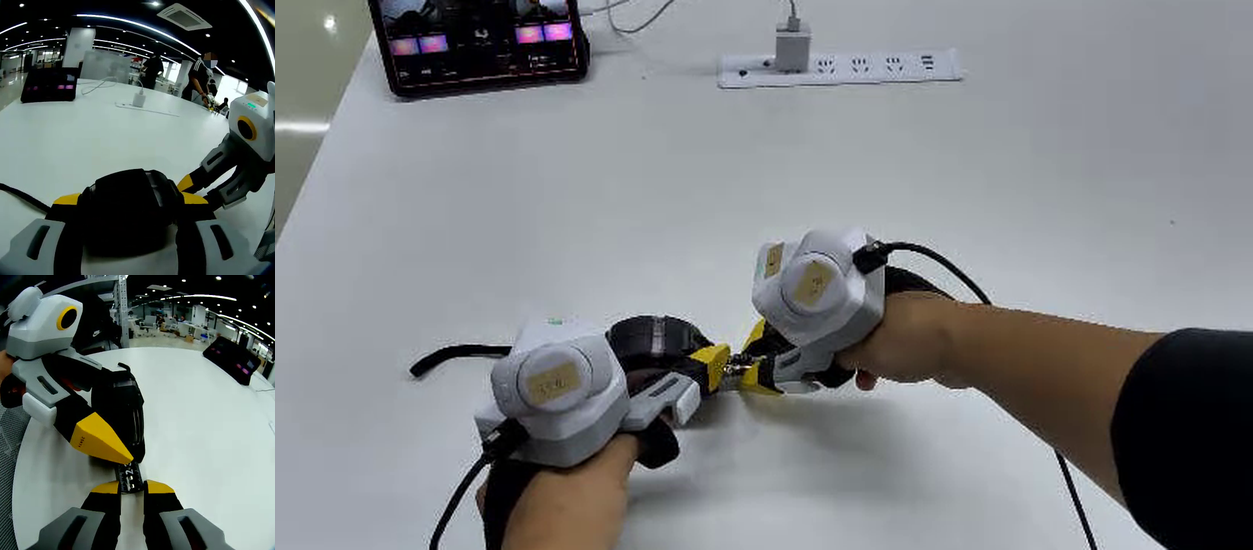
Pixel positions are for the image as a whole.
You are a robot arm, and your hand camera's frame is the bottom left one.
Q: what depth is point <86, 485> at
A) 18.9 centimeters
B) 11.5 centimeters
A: B)
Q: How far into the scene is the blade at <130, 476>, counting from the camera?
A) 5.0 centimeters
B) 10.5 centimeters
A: B)
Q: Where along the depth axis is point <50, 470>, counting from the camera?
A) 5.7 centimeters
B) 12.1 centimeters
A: B)
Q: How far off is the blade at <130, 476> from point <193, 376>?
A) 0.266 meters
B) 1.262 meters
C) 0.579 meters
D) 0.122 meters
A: A)
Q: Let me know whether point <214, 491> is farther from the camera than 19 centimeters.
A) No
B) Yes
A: A)
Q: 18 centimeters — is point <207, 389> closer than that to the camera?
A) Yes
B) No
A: B)
